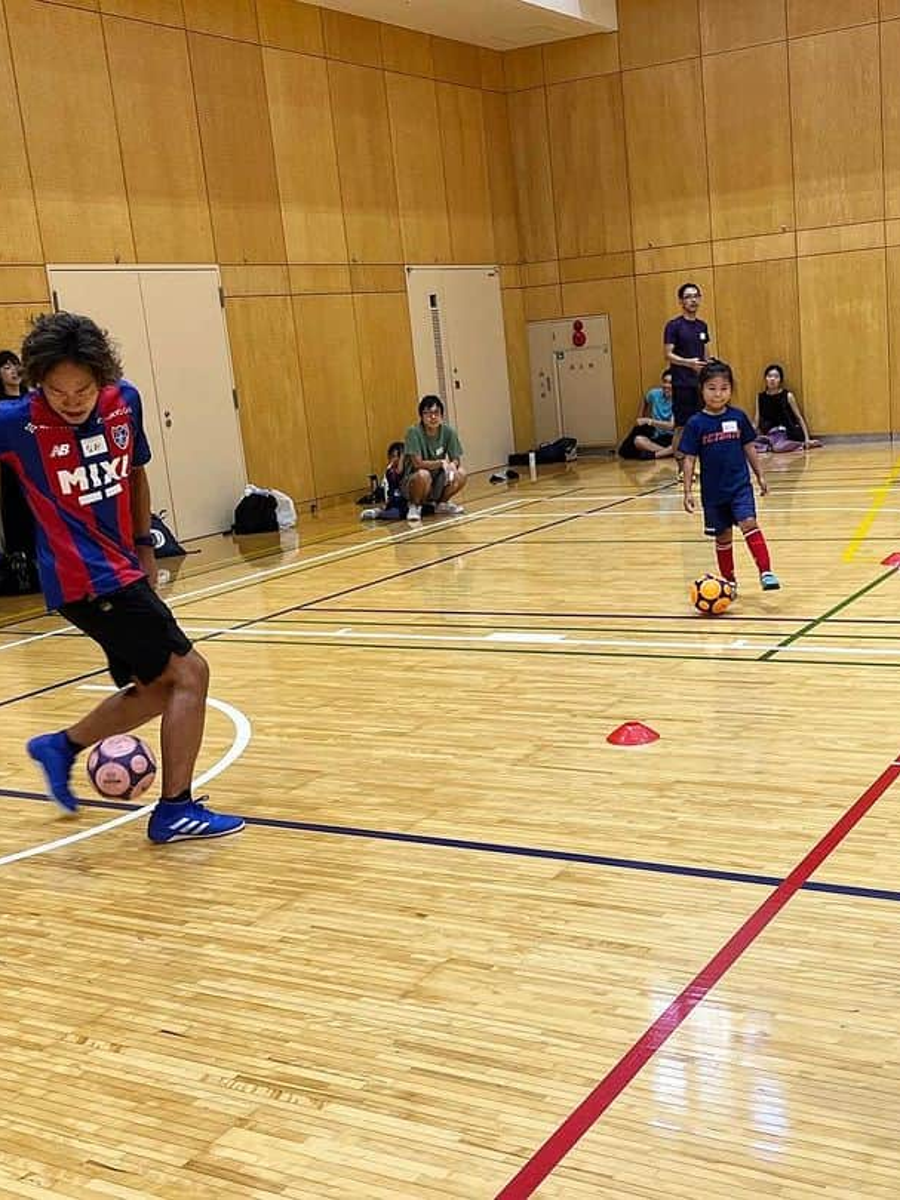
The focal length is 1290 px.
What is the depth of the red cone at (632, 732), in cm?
540.2
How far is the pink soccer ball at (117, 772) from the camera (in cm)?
521.9
